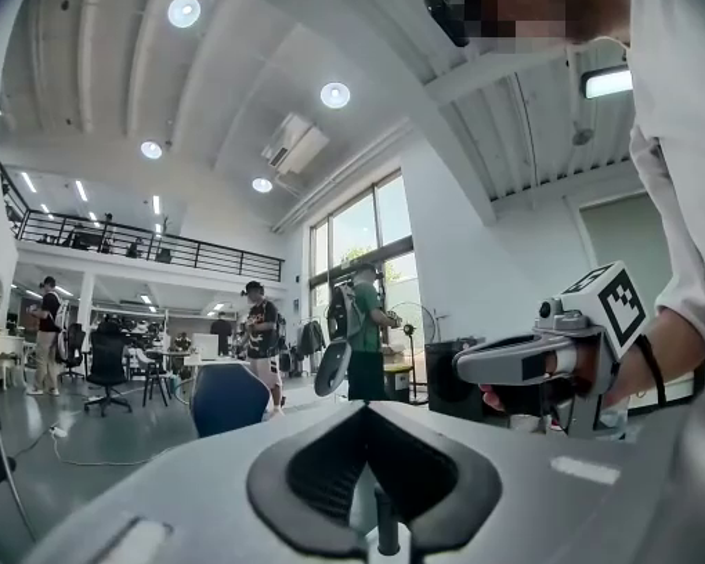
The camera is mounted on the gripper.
Where in the image do you see a blue chair, and how far from the camera (in metres)? If something is missing from the image, reply "can't see it".
Answer:
(228, 397), 0.89 m
